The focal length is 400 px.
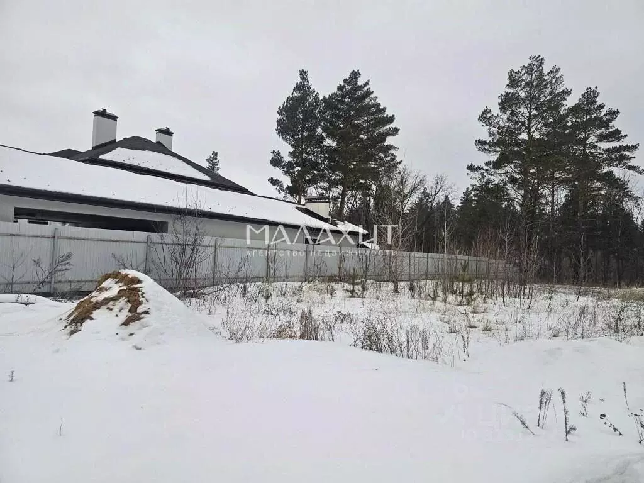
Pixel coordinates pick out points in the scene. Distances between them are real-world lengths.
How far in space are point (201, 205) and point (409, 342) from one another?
11.9 meters

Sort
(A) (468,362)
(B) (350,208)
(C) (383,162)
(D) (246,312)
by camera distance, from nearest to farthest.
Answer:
(A) (468,362), (D) (246,312), (C) (383,162), (B) (350,208)

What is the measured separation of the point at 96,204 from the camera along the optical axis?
1252 centimetres

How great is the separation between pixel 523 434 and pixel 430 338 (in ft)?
11.6

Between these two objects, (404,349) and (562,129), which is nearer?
(404,349)

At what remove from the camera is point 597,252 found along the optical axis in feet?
91.7

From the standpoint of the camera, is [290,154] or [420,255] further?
[290,154]

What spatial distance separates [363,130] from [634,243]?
20.0 metres

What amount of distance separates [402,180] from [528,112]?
13736mm

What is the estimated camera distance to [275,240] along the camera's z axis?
18.5 metres

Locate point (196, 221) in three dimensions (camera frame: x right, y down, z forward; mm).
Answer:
(-3808, -620, 12164)

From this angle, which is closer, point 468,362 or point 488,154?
point 468,362

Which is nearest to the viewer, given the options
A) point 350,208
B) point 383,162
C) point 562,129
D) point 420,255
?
point 420,255

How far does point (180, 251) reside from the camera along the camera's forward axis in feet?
37.8

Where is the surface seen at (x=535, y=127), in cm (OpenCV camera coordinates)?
(1258, -669, 2362)

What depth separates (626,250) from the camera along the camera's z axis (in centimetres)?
2716

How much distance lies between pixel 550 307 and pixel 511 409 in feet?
27.1

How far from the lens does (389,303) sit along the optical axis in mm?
10711

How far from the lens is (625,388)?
3629 millimetres

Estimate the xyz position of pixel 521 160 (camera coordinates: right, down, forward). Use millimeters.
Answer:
(11297, -4622, 22750)

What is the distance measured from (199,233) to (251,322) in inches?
233

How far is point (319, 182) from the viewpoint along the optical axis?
91.8 ft

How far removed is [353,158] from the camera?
26.4m
